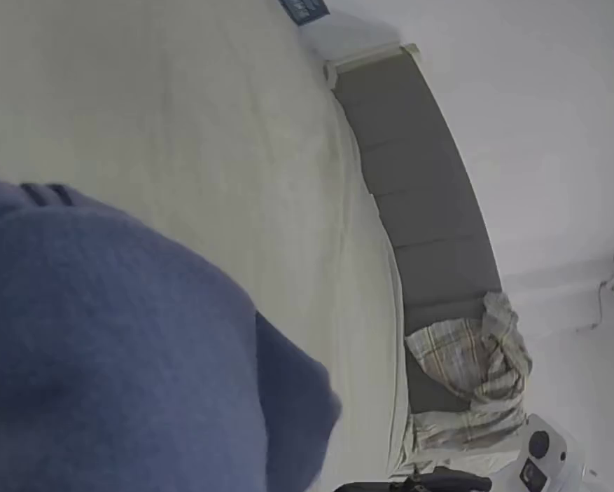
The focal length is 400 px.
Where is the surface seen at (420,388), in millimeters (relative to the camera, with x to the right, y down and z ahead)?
(286, 315, 914)

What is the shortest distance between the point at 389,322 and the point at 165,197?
0.732 metres

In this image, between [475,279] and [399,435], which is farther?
[475,279]

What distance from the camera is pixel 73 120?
0.127m

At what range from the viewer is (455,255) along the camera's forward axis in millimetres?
1011

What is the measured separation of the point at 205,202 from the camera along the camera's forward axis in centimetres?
21.2

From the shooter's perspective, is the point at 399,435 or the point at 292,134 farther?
the point at 399,435

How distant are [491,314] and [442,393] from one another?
8.52 inches

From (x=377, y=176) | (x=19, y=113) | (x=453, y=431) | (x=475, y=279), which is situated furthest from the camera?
(x=377, y=176)

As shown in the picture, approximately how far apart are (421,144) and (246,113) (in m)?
0.922

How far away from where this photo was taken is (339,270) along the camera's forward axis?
0.507 meters

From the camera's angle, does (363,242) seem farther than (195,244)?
Yes

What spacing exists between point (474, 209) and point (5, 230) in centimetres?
110.9

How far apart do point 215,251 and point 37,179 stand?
0.371 ft

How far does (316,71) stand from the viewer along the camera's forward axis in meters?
1.031

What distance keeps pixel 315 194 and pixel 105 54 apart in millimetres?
333

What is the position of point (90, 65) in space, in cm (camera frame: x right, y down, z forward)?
(-8.1, -8.2, 14.5)

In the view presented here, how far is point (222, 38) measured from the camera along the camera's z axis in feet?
1.092

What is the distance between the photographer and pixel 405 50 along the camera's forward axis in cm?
127.8

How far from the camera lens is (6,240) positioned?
0.174 ft

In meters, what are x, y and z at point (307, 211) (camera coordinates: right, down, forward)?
(0.002, -0.036, 0.422)

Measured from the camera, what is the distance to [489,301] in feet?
3.031

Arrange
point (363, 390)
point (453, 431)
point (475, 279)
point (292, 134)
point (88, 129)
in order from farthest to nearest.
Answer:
point (475, 279) → point (453, 431) → point (363, 390) → point (292, 134) → point (88, 129)
